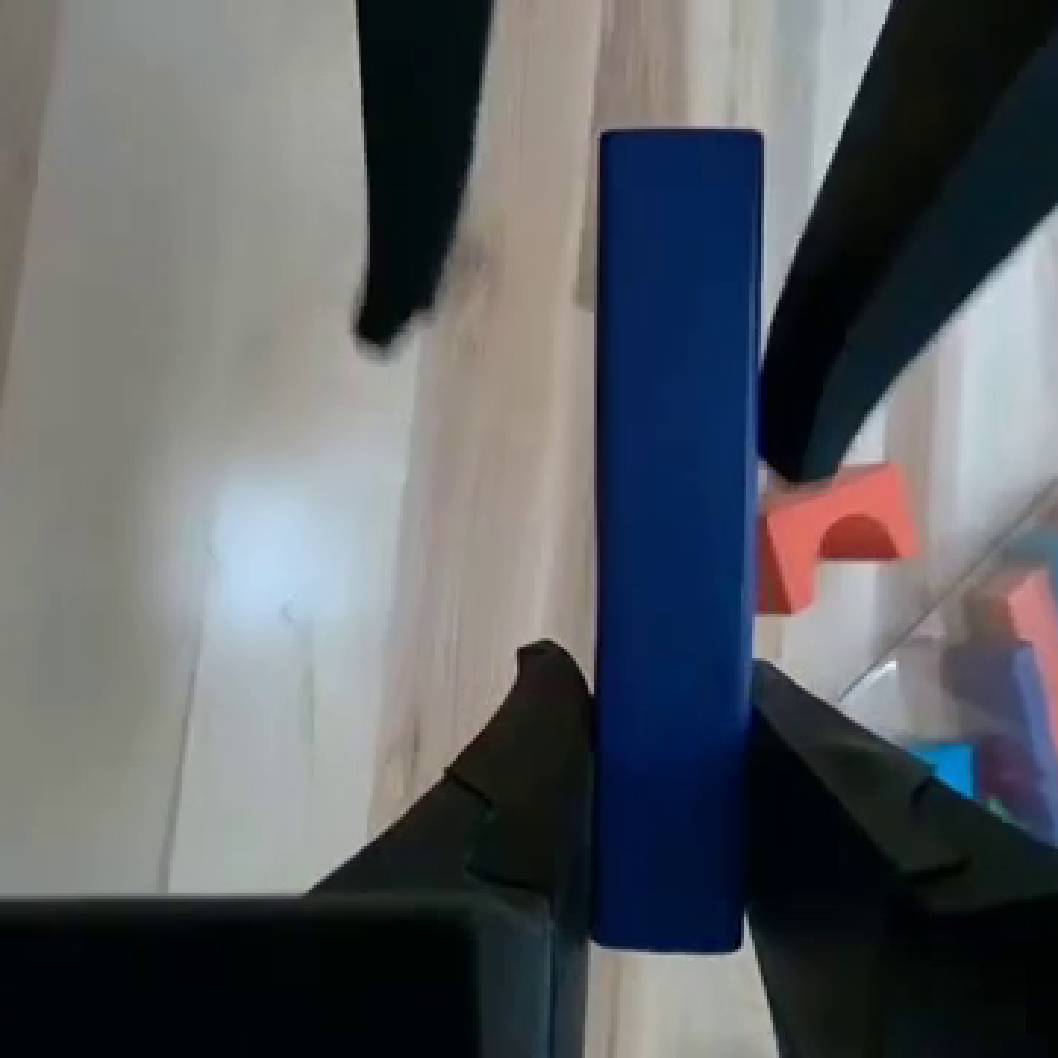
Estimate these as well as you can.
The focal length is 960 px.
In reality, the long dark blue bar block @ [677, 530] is 1.4 centimetres wide.
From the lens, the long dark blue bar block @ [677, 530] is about 8.7 centimetres away.
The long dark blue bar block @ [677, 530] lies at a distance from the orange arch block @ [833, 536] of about 21.6 centimetres.
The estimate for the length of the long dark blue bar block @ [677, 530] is 7.5 centimetres.
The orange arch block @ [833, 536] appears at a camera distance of 29.1 centimetres.
